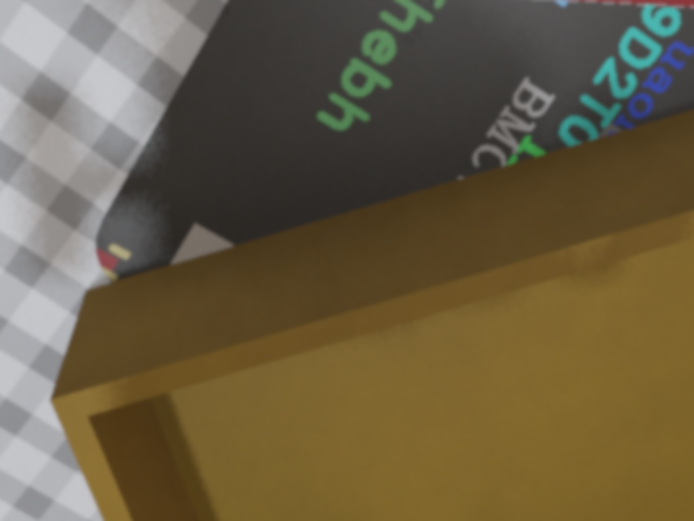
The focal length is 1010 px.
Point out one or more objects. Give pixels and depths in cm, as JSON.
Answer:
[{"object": "bin", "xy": [577, 433], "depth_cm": 29.1}]

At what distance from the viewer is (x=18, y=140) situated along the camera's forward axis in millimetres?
249

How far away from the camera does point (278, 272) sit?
0.777 feet

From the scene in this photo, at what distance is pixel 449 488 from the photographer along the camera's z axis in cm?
29.2

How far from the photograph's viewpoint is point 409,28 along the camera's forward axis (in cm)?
25.0
